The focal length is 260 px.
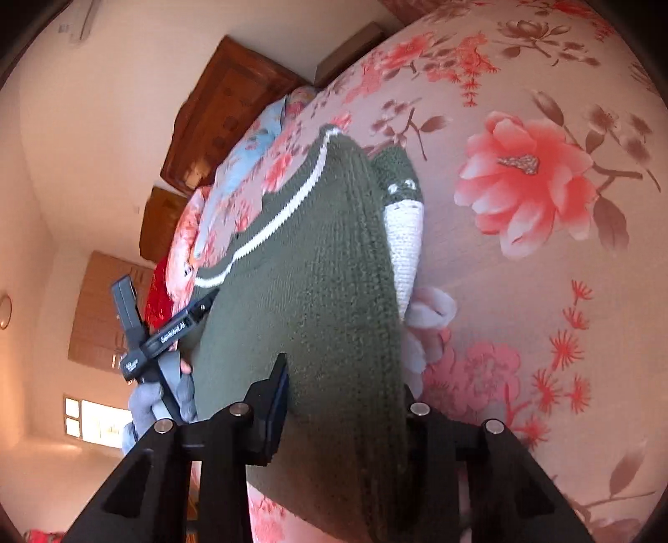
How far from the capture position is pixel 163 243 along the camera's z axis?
269.0 centimetres

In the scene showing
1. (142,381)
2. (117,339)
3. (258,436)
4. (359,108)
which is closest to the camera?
(258,436)

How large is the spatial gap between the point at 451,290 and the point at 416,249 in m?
0.025

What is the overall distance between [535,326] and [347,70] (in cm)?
34.5

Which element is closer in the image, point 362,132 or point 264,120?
point 362,132

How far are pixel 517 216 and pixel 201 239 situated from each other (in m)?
1.256

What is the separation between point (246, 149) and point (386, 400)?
1198 millimetres

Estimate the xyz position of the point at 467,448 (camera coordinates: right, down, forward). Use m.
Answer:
(0.045, 0.051, 0.062)

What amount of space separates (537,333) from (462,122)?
11.7 cm

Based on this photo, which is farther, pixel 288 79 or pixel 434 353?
pixel 288 79

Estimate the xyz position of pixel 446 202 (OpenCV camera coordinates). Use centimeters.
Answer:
(5.9, -4.4, 11.5)

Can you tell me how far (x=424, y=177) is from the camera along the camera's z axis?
126 mm

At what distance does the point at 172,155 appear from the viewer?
1612mm

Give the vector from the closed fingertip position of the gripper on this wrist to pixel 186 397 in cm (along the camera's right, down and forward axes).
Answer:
(-19.2, 10.8, 15.3)

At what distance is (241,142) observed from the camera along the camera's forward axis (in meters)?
1.074

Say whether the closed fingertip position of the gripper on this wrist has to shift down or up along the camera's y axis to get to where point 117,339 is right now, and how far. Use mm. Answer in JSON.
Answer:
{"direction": "down", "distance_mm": 677}

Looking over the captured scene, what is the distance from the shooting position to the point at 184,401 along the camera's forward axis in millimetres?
279

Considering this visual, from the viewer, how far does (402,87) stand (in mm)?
151

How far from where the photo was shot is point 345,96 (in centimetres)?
21.9

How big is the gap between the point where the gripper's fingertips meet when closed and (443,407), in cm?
6.1

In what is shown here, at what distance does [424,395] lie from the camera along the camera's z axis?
0.105m

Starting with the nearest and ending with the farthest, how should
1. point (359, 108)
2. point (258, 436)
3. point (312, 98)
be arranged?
point (258, 436) → point (359, 108) → point (312, 98)

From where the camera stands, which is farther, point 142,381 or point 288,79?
point 288,79

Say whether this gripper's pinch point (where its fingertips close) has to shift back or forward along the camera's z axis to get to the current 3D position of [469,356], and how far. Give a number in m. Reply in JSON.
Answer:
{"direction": "back", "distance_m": 0.036}

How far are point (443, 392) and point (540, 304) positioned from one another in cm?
5.6

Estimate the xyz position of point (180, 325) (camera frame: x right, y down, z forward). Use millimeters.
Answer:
(-169, 41, 254)

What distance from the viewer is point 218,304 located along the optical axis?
10.45 inches
